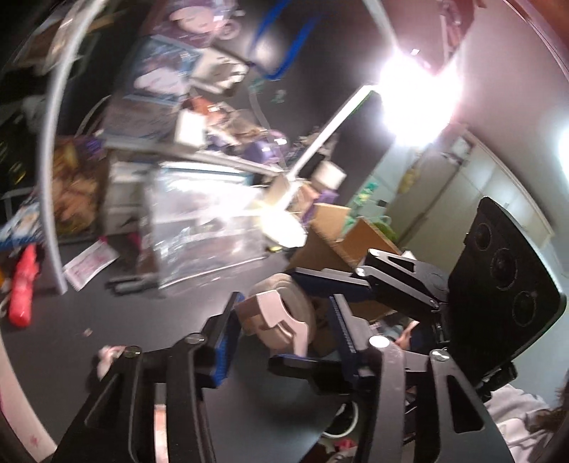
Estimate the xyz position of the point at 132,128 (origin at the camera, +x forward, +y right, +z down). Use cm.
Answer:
(20.0, -19.1, -14.4)

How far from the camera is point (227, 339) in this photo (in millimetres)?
85

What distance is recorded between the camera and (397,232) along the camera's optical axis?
2652 mm

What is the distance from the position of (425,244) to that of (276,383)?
2852 millimetres

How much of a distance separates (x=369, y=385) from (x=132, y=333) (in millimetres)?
258

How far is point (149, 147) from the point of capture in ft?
0.780

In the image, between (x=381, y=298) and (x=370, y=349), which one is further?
(x=381, y=298)

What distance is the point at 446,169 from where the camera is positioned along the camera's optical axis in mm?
2104

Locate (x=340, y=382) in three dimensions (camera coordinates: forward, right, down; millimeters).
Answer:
(86, 27, 66)

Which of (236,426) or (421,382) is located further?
(236,426)

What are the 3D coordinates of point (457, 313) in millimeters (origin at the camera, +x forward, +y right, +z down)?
(109, 119, 48)

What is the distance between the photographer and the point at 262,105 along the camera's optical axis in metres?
0.488

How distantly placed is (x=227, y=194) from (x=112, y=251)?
20.9 centimetres

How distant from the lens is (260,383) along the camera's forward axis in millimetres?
246

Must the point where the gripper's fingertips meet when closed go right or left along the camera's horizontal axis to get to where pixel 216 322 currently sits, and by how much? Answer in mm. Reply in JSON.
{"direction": "left", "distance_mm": 29}

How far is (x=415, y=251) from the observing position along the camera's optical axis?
8.260 feet

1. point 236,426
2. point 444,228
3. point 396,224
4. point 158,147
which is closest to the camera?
point 236,426

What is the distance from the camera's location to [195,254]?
0.305 meters

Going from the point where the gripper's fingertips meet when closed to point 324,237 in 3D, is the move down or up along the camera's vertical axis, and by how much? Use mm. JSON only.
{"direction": "up", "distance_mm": 41}

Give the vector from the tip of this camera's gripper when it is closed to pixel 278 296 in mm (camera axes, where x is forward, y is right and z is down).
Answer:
(-24, -2, -9)

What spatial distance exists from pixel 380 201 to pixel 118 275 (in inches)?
69.40

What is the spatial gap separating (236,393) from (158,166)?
12.26 inches

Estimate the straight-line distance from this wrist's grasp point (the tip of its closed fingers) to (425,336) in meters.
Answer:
0.117

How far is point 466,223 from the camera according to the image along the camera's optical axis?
203.5 cm

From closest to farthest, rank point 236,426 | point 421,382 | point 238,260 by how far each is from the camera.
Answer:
point 421,382
point 236,426
point 238,260

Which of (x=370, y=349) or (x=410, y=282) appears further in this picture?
(x=410, y=282)

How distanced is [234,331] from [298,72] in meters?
0.622
